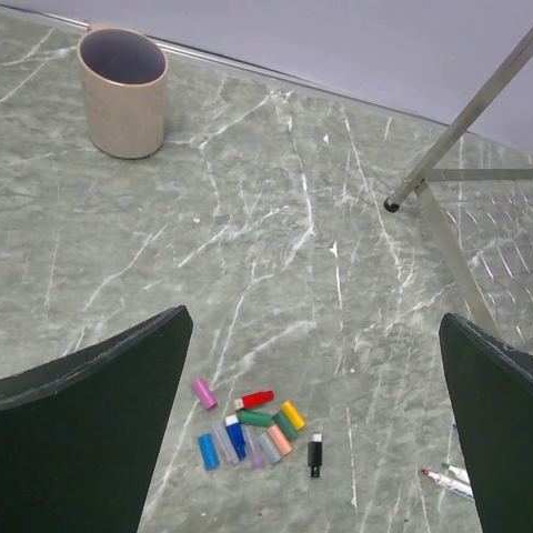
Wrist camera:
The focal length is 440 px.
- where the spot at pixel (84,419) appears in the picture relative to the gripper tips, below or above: below
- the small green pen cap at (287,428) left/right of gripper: left
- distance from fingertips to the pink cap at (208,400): 31.8 centimeters
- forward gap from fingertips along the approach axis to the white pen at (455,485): 4.0 centimeters
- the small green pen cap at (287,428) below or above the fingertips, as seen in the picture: below
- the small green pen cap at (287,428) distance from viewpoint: 43.9 centimeters
